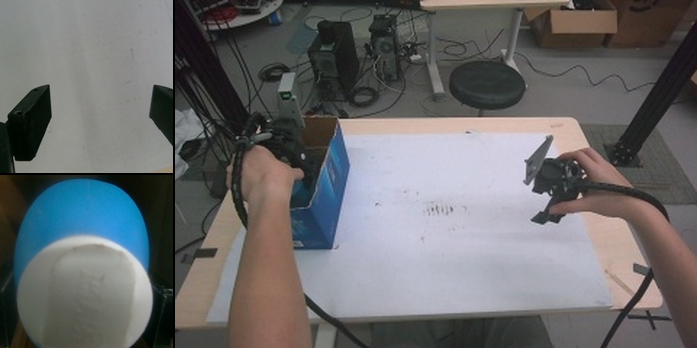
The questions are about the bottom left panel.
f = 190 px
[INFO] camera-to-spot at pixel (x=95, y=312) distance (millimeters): 67
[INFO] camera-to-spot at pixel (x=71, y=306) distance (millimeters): 65
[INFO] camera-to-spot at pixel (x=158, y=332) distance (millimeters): 82
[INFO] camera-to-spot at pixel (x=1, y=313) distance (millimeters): 69
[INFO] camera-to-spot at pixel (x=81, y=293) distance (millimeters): 65
